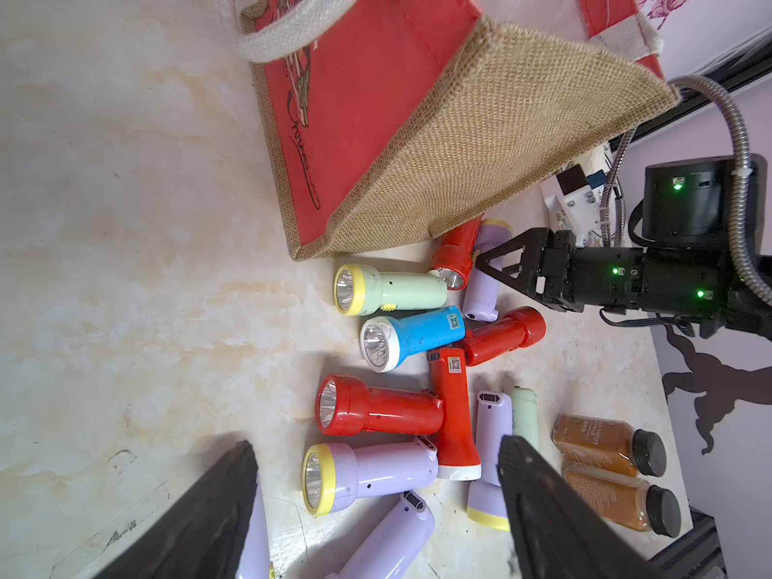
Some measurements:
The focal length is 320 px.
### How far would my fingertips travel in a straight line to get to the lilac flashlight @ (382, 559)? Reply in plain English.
I estimate 9.0 inches.

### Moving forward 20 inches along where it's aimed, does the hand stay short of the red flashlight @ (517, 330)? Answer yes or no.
no

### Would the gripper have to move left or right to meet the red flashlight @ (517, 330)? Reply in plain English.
My answer: right.

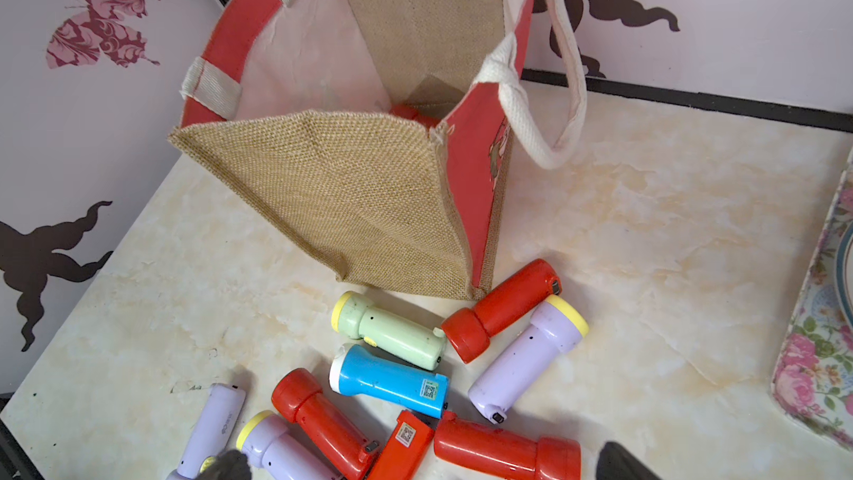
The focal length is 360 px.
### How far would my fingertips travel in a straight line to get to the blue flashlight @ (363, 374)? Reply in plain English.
I estimate 10.5 inches.

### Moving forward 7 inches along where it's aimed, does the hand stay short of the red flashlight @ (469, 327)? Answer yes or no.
yes

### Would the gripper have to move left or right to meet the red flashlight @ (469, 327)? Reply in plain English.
My answer: right.

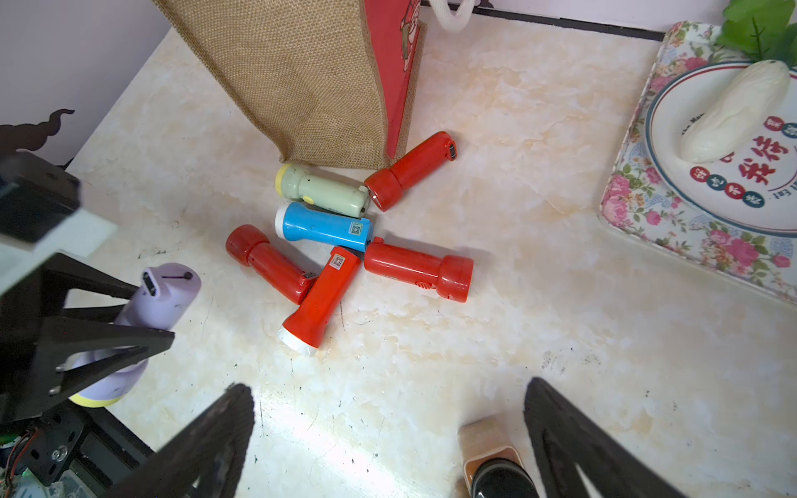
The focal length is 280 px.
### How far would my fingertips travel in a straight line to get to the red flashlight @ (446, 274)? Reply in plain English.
I estimate 8.2 inches.

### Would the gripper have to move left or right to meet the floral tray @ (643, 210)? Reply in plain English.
My answer: right.

